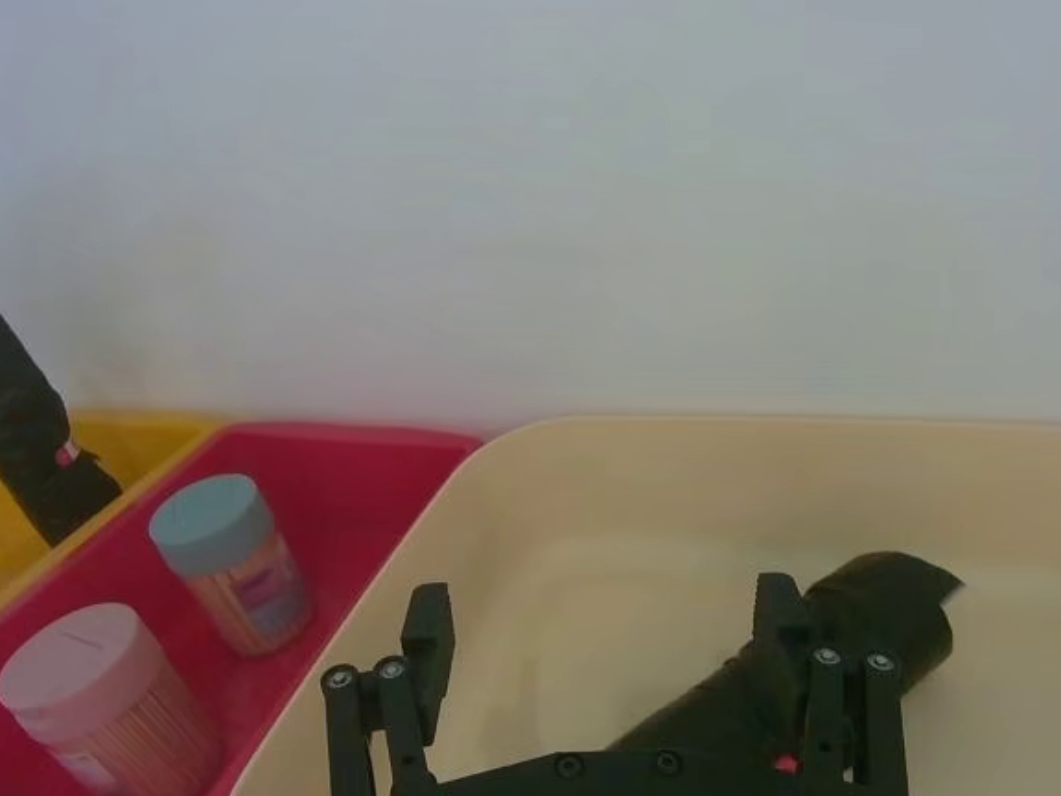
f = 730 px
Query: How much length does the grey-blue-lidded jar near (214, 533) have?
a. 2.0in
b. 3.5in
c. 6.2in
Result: b
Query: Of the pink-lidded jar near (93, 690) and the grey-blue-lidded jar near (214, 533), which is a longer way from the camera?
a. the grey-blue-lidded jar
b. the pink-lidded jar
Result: a
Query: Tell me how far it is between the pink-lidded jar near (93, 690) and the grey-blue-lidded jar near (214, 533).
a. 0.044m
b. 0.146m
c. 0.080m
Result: c
